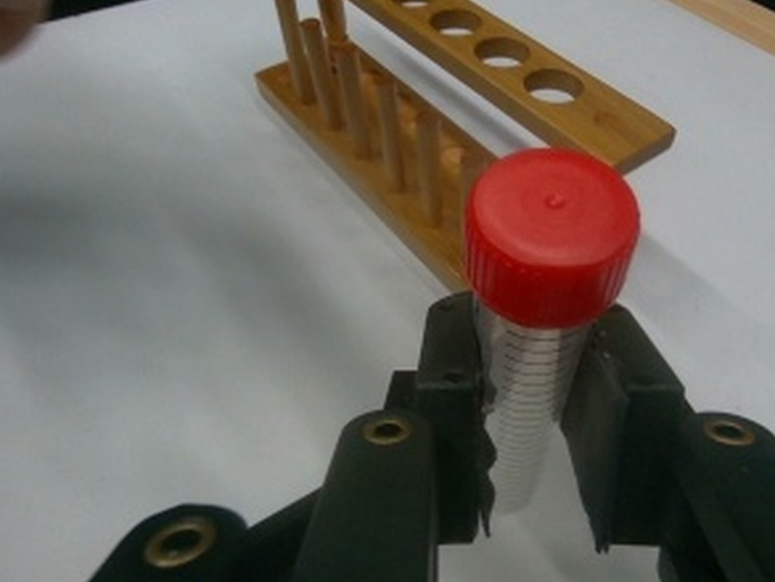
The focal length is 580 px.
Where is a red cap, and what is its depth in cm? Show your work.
Pixel: (551, 218)
Edge pixels: (552, 149), (552, 326)
Apparent span = 326 - 149 = 177 px
Actual span ≈ 2.1 cm
Distance from the camera = focal length × actual span / apparent span = 580 × 2.1 / 177 = 6.9 cm
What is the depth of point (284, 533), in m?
0.066
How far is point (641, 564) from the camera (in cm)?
19.6
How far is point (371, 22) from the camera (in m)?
0.410
